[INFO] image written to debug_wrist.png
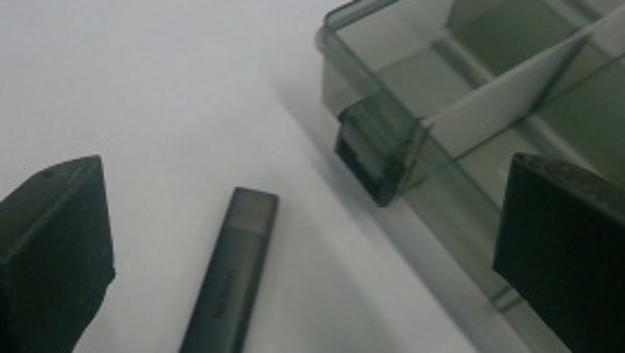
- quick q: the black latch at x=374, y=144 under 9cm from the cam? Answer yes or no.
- No
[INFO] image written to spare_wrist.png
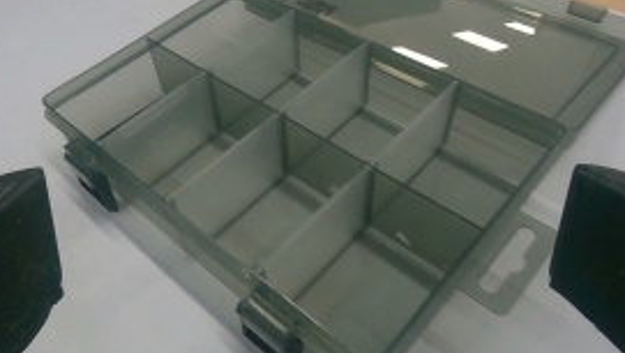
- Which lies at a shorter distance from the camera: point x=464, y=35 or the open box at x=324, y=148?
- The open box at x=324, y=148 is the nearer one.
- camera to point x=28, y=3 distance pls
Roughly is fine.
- Its depth is about 36cm.
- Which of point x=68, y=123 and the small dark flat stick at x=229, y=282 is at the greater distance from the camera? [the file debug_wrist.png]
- Probably point x=68, y=123.
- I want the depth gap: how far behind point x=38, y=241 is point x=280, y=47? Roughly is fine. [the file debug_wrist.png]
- Depth difference is 14cm.
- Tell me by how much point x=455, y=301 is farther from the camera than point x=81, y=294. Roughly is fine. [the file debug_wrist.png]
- Something like 7cm.
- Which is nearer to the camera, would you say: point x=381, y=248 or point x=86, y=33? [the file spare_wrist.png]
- point x=381, y=248
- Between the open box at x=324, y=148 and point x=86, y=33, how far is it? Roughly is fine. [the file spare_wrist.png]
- The distance is about 22cm.
